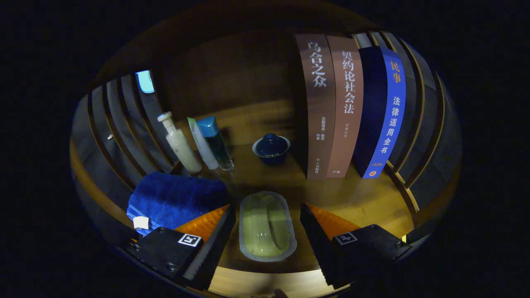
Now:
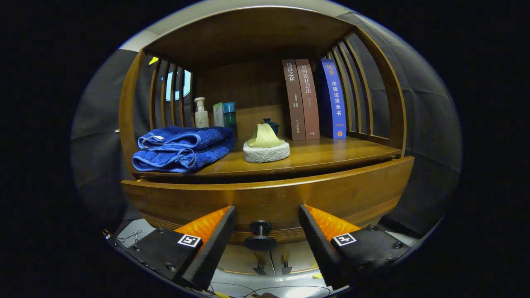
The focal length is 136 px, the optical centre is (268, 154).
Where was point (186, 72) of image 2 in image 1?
[141, 72]
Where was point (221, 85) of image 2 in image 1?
[196, 76]
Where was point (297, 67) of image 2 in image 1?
[333, 53]
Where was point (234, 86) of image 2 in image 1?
[215, 74]
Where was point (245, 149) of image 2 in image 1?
[241, 249]
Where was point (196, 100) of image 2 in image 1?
[162, 119]
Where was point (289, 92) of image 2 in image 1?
[312, 112]
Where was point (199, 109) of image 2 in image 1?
[170, 131]
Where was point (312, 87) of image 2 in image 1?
[359, 102]
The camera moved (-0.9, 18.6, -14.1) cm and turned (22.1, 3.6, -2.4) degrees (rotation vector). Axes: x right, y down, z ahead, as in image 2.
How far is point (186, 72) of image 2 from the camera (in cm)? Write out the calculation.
In image 1: (141, 72)
Lens distortion: too large to triangulate
Estimated depth: about 37.6 cm
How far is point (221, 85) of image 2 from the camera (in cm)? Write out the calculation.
In image 1: (196, 76)
Lens distortion: too large to triangulate
Estimated depth: about 44.8 cm
